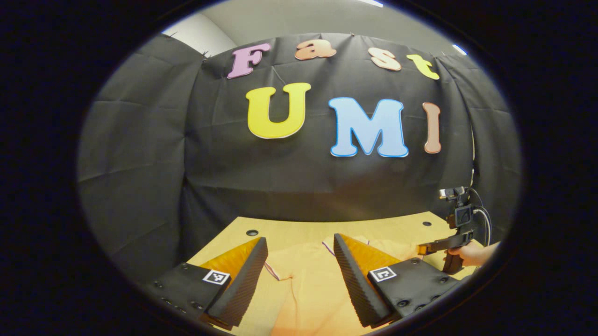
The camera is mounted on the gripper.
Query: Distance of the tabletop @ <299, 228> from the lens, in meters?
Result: About 0.689 meters
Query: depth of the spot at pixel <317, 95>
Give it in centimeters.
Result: About 69.7 centimeters
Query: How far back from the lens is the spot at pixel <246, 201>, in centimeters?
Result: About 80.2 centimeters
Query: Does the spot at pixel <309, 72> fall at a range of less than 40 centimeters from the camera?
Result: Nope
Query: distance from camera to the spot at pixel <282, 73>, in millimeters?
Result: About 727 millimeters
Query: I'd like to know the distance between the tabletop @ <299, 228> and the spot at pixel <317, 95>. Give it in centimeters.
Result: About 78.4 centimeters
